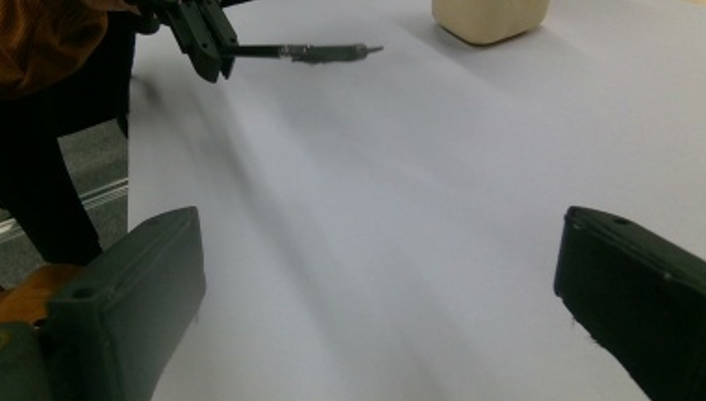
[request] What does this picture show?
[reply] A robot gripper's two dark jaws are open over a white tabletop, with another dark gripper holding a thin pen-like object and part of a cream container at the top.
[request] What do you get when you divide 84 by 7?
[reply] It's 12
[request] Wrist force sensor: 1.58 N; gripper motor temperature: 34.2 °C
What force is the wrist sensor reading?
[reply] The wrist force sensor reads 1.58 N.
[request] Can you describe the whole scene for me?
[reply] The view looks between two dark gripper jaws onto a mostly bare white table with soft shadows across it. At the top, another dark gripper holds a thin dark stick-like object, and the bottom of a cream container is visible. At the left edge there is orange-brown ribbed fabric, something black, and a grey floor beyond the table.
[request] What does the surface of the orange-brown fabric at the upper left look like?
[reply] It has a ribbed look, like corduroy.
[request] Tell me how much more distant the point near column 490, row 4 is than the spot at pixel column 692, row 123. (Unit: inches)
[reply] 2.6 inches
